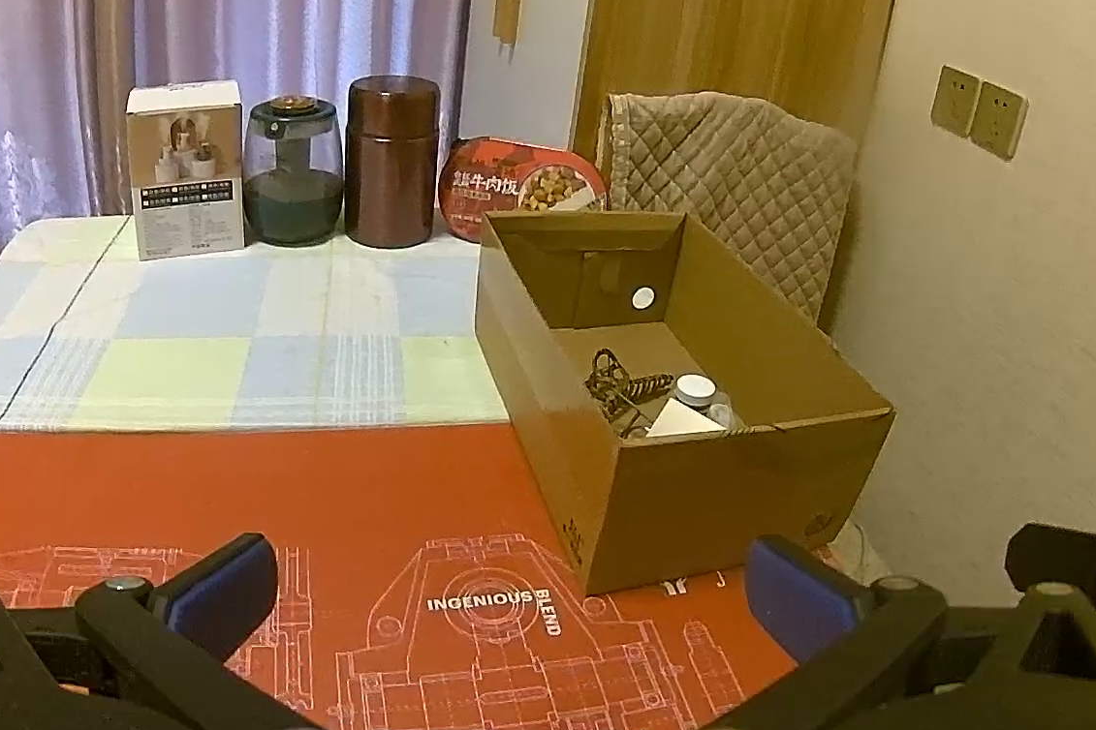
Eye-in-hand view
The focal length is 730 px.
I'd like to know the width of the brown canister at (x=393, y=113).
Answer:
The real width of the brown canister at (x=393, y=113) is roughly 10.6 cm.
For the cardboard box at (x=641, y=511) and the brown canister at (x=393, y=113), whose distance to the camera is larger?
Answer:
Of the cardboard box at (x=641, y=511) and the brown canister at (x=393, y=113), the one farther from the camera is the brown canister.
